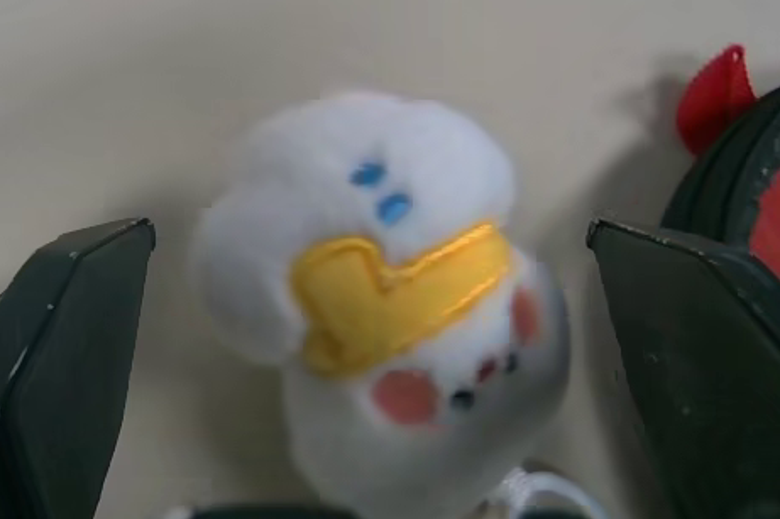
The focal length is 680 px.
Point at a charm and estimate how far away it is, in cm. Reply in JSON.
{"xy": [379, 301], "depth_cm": 8.7}
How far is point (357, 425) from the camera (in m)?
0.089
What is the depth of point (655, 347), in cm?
8.3
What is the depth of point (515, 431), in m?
0.094
